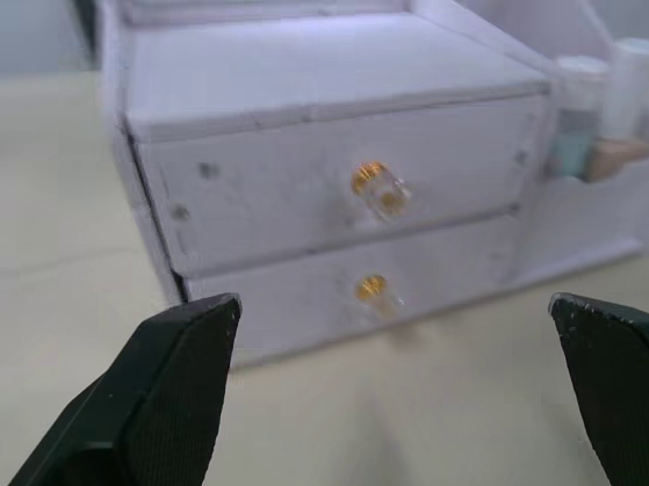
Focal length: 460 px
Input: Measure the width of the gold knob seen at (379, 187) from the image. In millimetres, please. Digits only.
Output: 15
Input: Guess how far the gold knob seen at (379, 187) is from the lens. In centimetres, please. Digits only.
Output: 17.2
